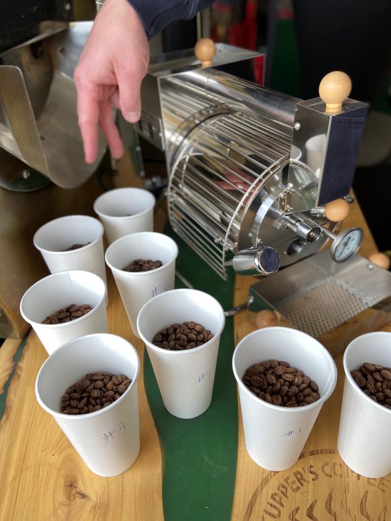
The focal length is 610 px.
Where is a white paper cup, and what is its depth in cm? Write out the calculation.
Location: (101, 425)
Opposite edges: (78, 338), (116, 475)
Apparent span = √((116 - 78)² + (475 - 338)²) = 142 px
Physical span ≈ 13.1 cm
Depth = focal length · physical span / apparent span = 610 · 13.1 / 142 = 56.3 cm
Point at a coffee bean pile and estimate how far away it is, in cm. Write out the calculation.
Location: (281, 384)
Opposite edges: (244, 373), (320, 396)
Apparent span = √((320 - 244)² + (396 - 373)²) = 79 px
Physical span ≈ 7.5 cm
Depth = focal length · physical span / apparent span = 610 · 7.5 / 79 = 57.9 cm
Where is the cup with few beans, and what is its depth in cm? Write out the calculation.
Location: (65, 307)
Opposite edges: (26, 320), (106, 293)
Apparent span = √((106 - 26)² + (320 - 293)²) = 84 px
Physical span ≈ 9.4 cm
Depth = focal length · physical span / apparent span = 610 · 9.4 / 84 = 68.3 cm
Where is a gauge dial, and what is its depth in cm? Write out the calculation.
Location: (346, 244)
Opposite edges: (333, 259), (360, 228)
Apparent span = √((360 - 333)² + (259 - 228)²) = 41 px
Physical span ≈ 4.2 cm
Depth = focal length · physical span / apparent span = 610 · 4.2 / 41 = 62.5 cm
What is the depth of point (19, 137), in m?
0.684
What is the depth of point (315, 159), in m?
0.568
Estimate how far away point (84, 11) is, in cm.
82.4
